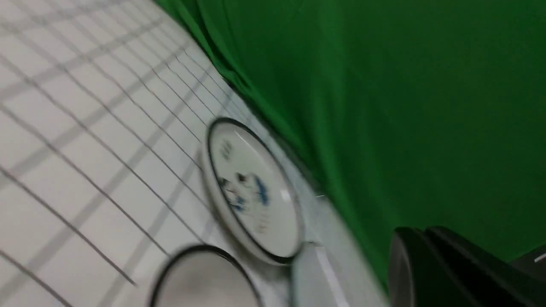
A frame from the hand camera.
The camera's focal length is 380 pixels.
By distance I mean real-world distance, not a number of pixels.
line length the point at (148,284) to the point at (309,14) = 18.6 inches
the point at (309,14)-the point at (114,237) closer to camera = the point at (114,237)
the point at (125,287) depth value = 9.1 inches
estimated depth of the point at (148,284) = 9.8 inches
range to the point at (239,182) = 16.6 inches
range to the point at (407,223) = 30.7 inches
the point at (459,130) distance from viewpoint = 27.2 inches
